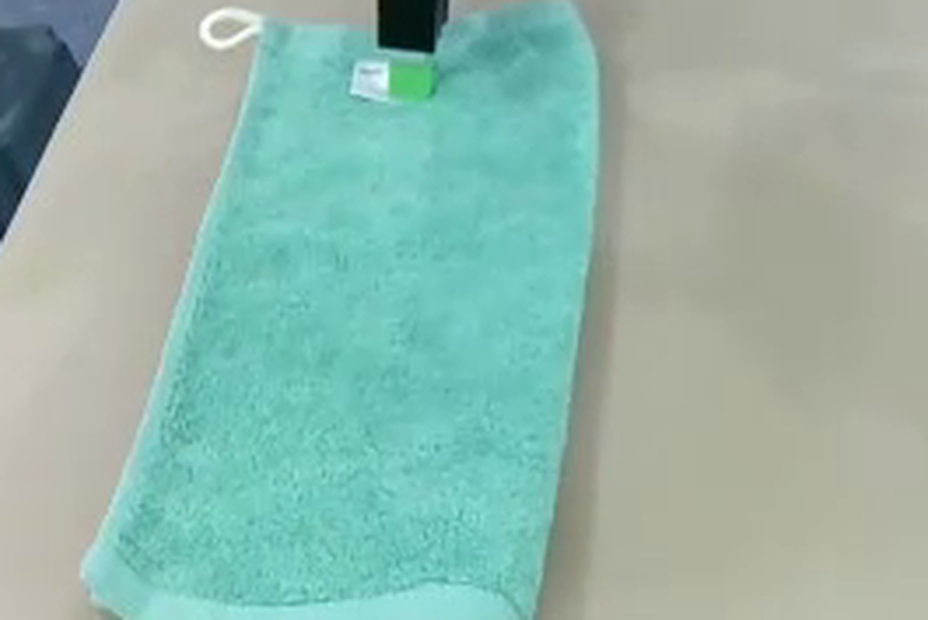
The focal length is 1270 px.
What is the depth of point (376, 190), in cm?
57.6
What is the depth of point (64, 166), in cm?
61.3
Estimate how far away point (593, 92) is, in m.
0.596
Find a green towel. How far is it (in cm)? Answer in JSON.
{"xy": [348, 446], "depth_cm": 49.0}
